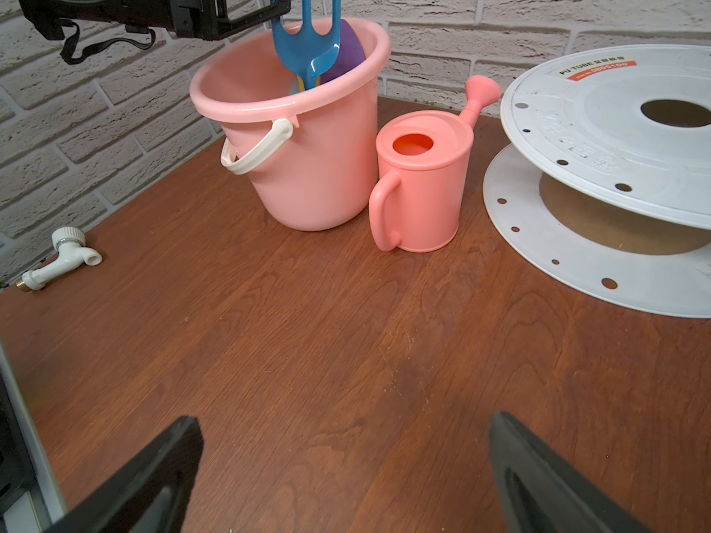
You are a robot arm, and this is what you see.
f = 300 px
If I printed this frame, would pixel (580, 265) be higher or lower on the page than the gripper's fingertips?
In the frame, pixel (580, 265) appears higher than the gripper's fingertips.
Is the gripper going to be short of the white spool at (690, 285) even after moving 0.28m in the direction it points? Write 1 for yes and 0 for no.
0
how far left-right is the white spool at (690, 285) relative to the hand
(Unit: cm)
That's 32.1cm right.
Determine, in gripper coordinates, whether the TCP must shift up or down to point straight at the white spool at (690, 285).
Move the gripper down.
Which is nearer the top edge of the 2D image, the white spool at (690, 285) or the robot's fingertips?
The white spool at (690, 285) is nearer the top of the 2D image than the robot's fingertips.
